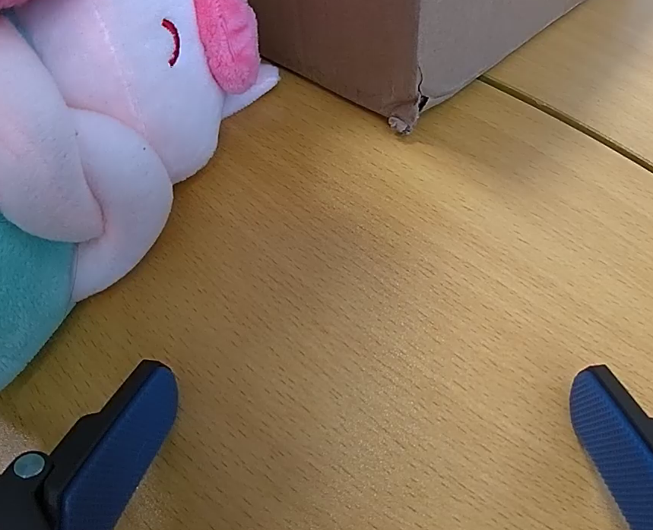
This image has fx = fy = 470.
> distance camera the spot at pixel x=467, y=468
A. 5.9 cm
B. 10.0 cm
B.
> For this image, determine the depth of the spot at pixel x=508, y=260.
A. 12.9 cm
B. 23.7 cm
A.
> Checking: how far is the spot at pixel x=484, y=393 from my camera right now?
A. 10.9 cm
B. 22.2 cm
A.
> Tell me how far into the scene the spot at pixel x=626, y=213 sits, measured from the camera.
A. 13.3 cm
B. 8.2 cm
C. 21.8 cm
A.
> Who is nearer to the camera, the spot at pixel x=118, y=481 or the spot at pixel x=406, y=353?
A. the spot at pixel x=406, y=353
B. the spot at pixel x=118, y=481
B.
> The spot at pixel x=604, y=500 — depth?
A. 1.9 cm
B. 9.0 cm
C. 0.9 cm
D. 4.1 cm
B.
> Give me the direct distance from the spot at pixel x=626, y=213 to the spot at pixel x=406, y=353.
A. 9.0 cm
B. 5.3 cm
A.
